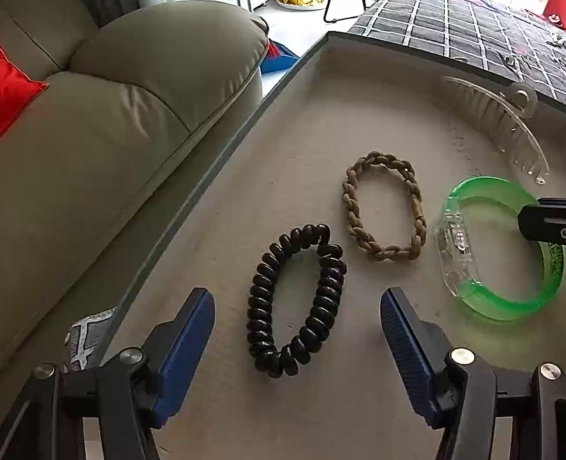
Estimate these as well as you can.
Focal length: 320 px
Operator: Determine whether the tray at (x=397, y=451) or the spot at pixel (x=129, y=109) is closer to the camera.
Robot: The tray at (x=397, y=451).
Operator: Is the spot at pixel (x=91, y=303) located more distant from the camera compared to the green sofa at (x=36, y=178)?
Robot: Yes.
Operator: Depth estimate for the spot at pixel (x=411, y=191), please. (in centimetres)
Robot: 15 centimetres.
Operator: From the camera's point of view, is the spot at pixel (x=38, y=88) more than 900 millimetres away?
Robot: No.
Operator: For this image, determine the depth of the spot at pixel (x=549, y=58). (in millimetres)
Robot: 262 millimetres.
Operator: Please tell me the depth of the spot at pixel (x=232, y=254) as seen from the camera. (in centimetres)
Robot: 14 centimetres.
